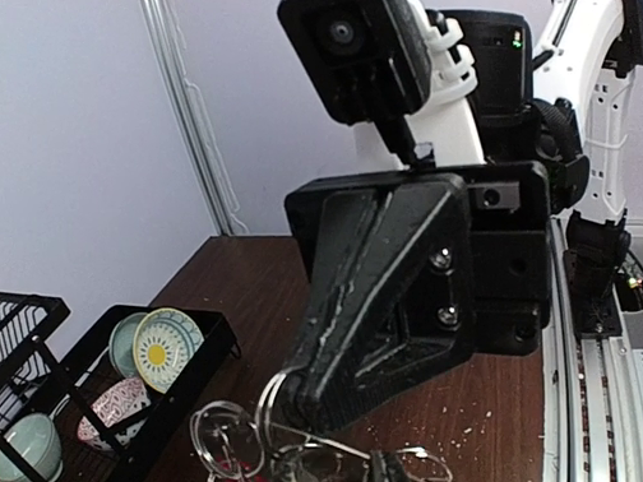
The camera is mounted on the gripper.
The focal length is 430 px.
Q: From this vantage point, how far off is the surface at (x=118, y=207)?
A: Close to 74.9 cm.
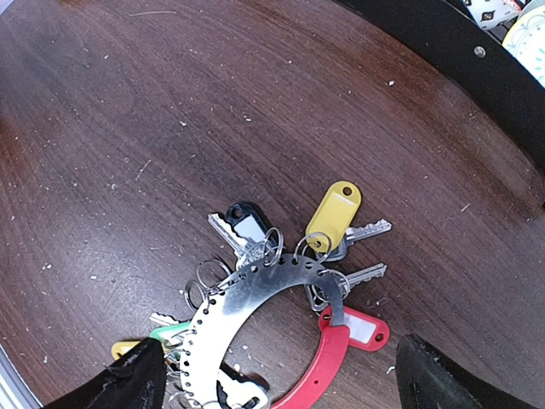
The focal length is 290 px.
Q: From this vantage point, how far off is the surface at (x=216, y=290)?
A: Close to 16.2 cm.
